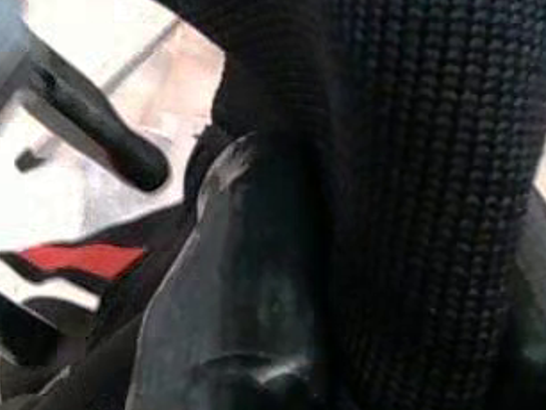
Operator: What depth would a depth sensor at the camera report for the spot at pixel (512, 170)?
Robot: The spot at pixel (512, 170) sits about 6 centimetres away.
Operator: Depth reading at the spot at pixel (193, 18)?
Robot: The spot at pixel (193, 18) sits about 8 centimetres away.
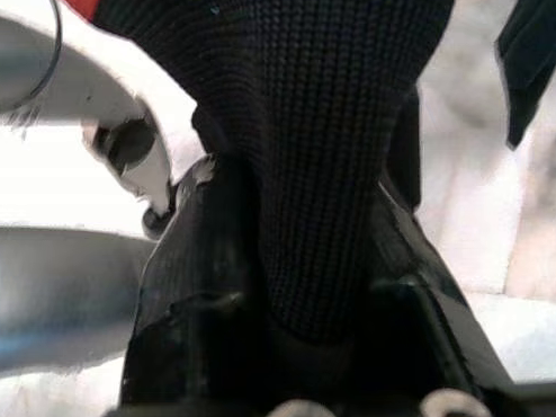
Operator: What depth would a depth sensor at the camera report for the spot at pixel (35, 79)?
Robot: The spot at pixel (35, 79) sits about 40 centimetres away.
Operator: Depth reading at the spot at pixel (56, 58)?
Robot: The spot at pixel (56, 58) sits about 41 centimetres away.
